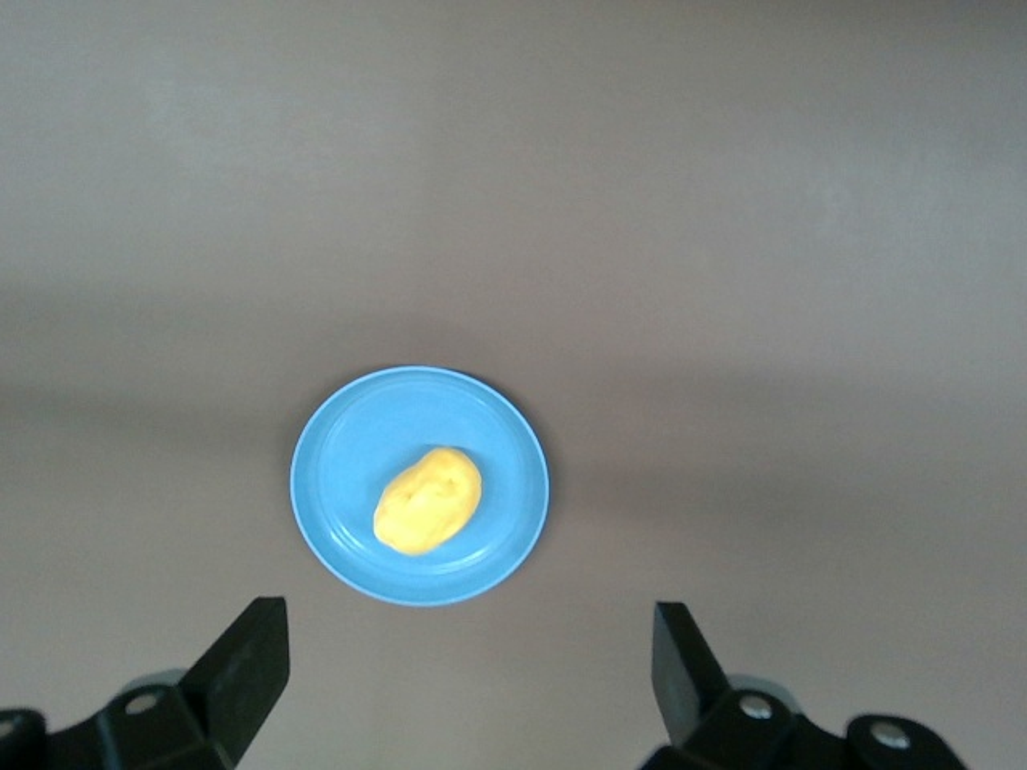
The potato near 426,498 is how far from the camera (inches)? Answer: 17.9 in
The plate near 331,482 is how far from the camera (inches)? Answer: 19.3 in
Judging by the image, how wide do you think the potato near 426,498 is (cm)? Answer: 6.1 cm
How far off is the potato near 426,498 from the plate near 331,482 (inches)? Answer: 3.5 in
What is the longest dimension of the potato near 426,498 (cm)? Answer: 8.8 cm
